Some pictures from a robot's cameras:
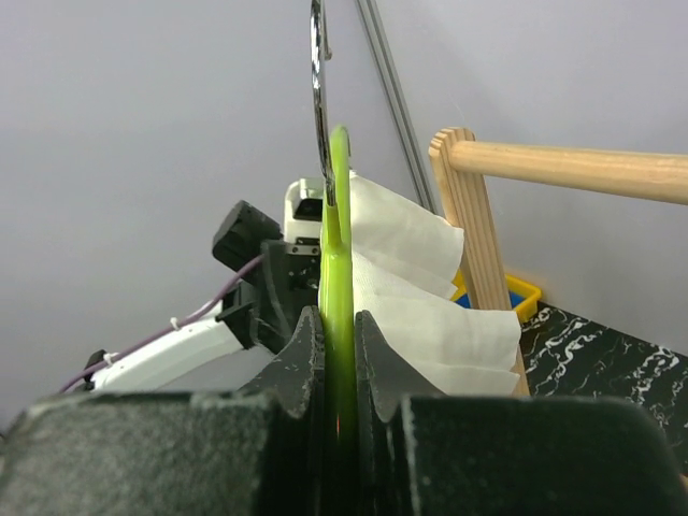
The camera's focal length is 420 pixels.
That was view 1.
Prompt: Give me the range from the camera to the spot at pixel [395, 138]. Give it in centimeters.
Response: 101.9 cm.

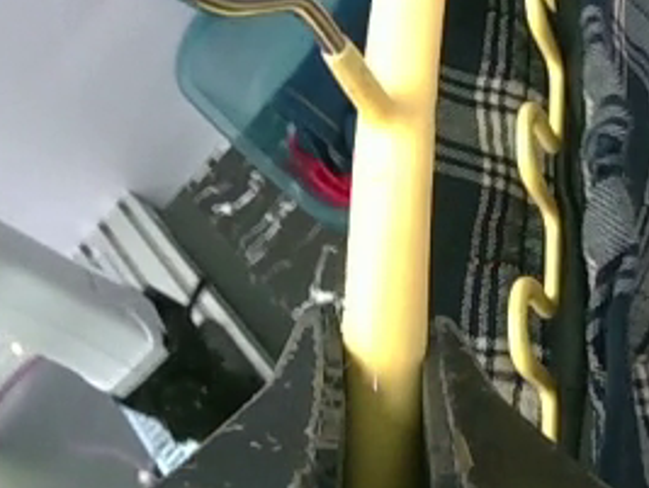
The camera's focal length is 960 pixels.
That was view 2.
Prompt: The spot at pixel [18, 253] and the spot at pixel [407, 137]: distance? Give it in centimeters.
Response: 49.1 cm.

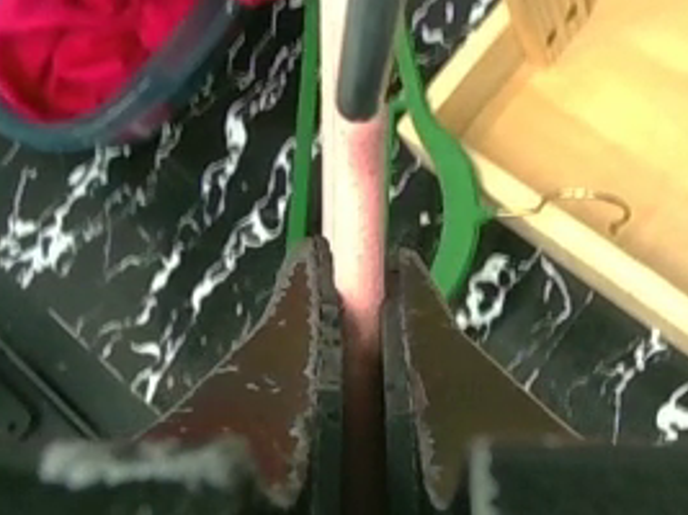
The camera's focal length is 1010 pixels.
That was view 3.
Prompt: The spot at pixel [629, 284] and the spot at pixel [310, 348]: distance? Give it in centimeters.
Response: 45.0 cm.

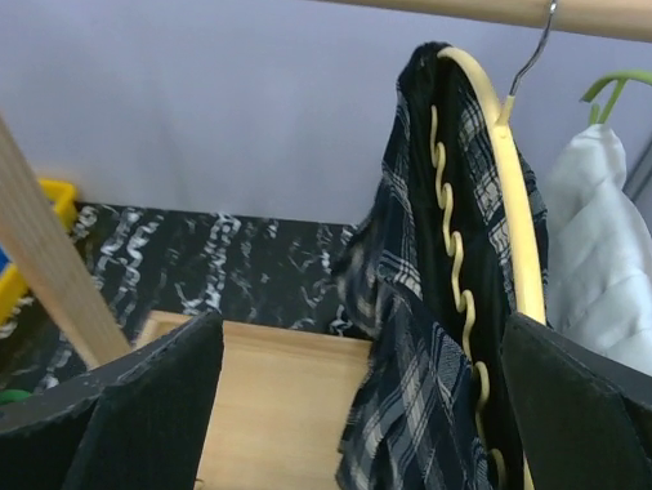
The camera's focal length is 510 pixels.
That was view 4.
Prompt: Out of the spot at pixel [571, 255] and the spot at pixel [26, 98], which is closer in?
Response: The spot at pixel [571, 255].

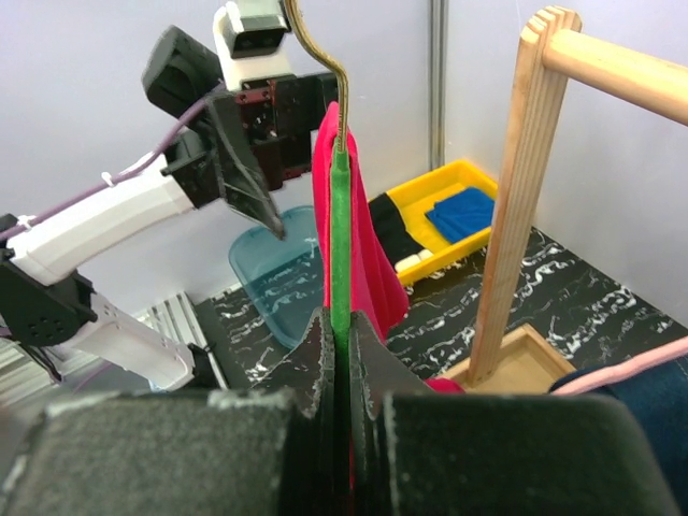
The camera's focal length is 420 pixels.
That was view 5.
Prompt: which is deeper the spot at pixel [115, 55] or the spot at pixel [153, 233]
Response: The spot at pixel [153, 233].

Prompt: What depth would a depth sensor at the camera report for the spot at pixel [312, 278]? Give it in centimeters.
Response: 94.7 cm.

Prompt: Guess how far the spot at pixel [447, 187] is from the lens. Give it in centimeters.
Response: 108.4 cm.

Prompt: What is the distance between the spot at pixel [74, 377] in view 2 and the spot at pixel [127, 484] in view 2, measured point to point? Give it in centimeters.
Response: 14.5 cm.

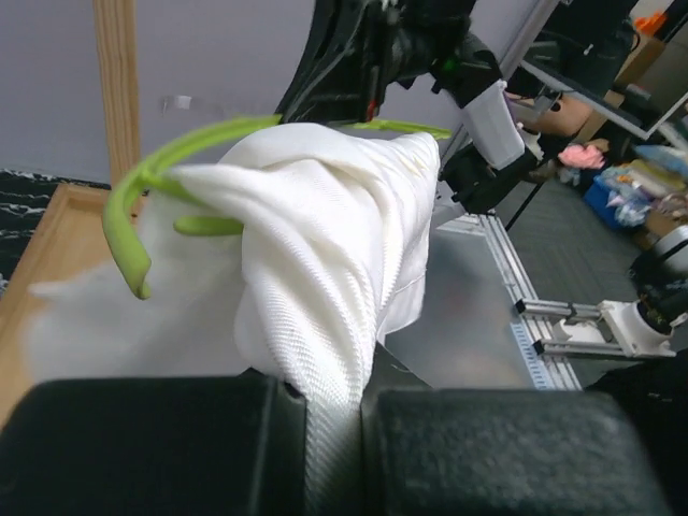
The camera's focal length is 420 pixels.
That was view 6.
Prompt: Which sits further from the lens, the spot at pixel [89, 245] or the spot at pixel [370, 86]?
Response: The spot at pixel [89, 245].

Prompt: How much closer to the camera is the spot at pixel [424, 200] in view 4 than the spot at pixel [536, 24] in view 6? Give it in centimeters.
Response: 35.1 cm.

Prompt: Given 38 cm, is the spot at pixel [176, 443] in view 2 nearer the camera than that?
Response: No.

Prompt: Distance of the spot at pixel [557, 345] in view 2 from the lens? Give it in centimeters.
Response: 18.2 cm.

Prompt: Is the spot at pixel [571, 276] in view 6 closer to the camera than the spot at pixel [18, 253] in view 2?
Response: No.

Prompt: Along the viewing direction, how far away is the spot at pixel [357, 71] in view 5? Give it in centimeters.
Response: 87.0 cm.

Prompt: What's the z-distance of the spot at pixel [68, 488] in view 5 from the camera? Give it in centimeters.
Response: 3.0 cm.

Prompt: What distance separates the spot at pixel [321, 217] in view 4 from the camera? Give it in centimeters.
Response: 88.2 cm.

